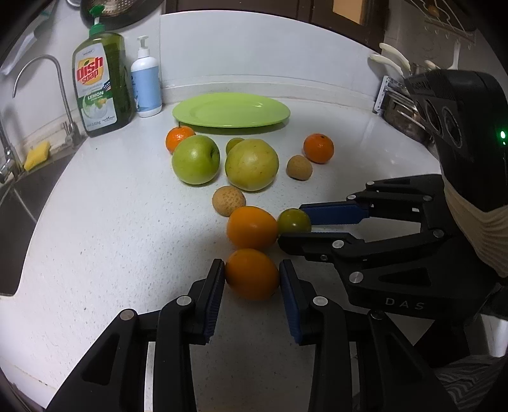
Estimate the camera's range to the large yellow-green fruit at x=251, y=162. 0.166 meters
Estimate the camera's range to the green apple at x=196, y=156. 0.166 meters
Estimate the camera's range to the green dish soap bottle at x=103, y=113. 0.259 meters
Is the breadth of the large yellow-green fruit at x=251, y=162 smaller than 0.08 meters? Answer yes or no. Yes
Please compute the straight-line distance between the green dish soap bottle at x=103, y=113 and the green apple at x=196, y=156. 0.295 meters
